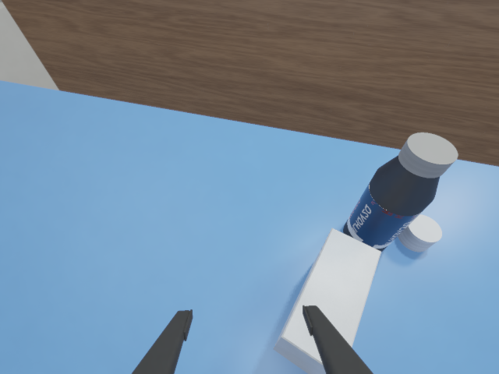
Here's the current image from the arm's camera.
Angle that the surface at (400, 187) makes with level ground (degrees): 70°
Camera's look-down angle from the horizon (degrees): 52°
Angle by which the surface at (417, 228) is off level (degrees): 0°
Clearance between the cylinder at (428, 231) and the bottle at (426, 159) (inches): 0.5 inches
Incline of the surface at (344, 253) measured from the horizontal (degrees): 0°
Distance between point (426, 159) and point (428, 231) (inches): 4.6 inches
